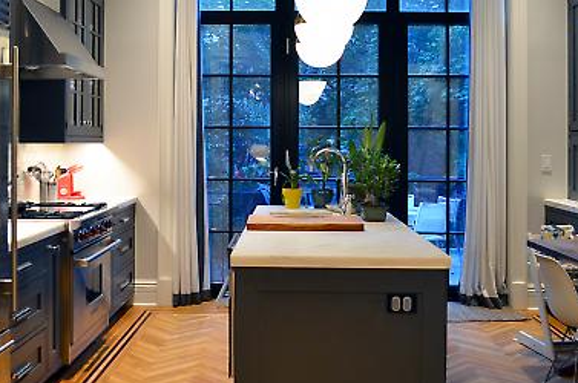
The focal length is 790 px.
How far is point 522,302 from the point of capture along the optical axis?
21.6 feet

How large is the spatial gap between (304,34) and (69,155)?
2.76 meters

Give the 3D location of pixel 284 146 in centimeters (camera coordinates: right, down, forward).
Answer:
(-4, -39, 678)

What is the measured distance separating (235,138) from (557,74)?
269 cm

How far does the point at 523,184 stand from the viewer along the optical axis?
652 centimetres

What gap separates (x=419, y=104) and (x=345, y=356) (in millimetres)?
4095

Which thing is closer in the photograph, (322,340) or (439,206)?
(322,340)

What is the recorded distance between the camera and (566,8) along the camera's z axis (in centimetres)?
655

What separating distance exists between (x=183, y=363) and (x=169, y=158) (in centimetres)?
211

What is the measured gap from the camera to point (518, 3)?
6478 millimetres

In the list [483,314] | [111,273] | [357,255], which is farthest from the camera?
[483,314]

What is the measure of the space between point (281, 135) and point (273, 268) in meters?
3.79

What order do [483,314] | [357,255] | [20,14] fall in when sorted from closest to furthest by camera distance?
[357,255]
[20,14]
[483,314]

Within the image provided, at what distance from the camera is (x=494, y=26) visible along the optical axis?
6537 mm

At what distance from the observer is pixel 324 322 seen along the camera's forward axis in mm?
3119

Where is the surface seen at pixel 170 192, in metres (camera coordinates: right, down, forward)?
(-0.97, 0.01, 6.46)

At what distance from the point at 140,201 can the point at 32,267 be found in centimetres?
278

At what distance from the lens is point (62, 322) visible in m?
4.25

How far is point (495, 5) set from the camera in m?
6.55

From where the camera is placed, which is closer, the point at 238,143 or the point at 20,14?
the point at 20,14

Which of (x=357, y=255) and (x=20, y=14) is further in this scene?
(x=20, y=14)

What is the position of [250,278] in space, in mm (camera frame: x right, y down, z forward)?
(-150, 339, 3080)

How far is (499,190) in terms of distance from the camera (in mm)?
6559
